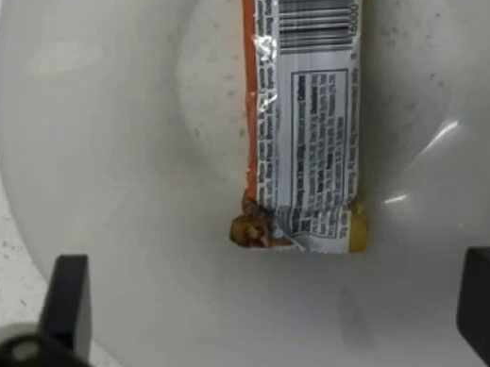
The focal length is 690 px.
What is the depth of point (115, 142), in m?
0.22
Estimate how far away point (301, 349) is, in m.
0.24
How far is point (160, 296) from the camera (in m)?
0.23
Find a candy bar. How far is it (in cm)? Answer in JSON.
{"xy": [311, 77], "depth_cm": 22.7}
